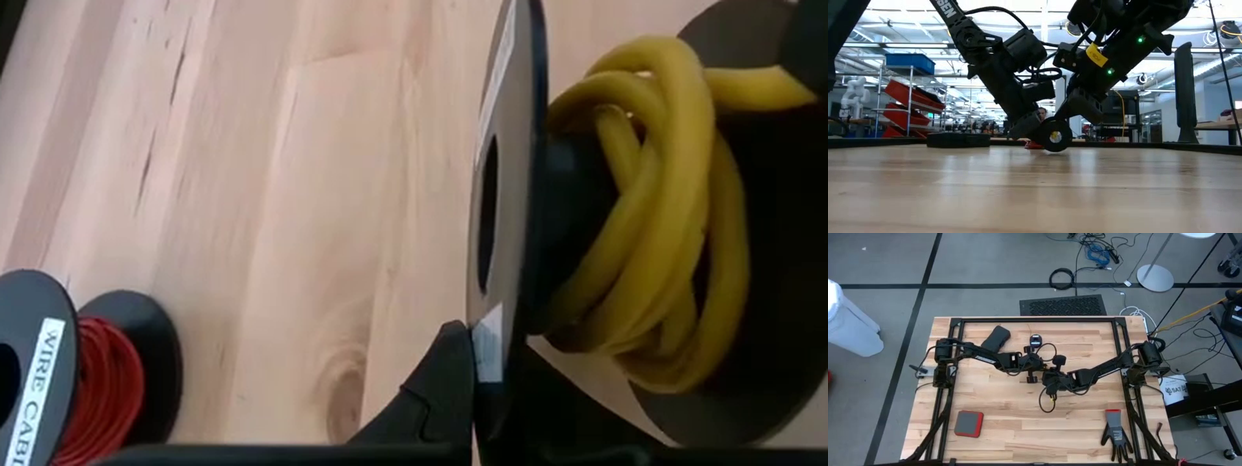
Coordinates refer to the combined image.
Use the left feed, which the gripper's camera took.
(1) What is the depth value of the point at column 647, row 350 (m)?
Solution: 0.086 m
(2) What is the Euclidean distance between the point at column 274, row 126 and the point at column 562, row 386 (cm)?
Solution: 13.4 cm
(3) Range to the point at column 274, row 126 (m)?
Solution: 0.172 m
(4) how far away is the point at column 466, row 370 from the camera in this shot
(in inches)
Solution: 3.1 in
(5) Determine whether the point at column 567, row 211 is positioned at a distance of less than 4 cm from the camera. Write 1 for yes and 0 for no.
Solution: 0
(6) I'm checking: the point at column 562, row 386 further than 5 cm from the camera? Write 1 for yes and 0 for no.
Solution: 1
